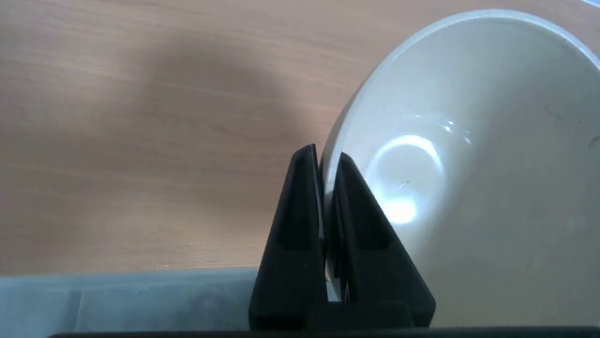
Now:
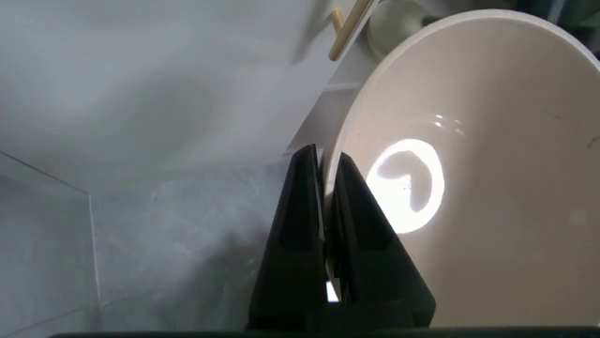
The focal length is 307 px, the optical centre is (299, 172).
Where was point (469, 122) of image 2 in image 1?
moved
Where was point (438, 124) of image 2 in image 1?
moved
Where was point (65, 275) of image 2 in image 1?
out of view
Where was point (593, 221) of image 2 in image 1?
out of view
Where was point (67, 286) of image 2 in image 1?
out of view
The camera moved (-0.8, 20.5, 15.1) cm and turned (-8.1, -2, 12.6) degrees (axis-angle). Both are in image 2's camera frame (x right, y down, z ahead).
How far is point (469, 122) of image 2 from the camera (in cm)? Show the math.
In image 1: it moved, so can't triangulate
Depth ≈ 16.1 cm
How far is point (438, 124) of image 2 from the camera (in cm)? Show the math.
In image 1: it moved, so can't triangulate
Depth ≈ 16.2 cm
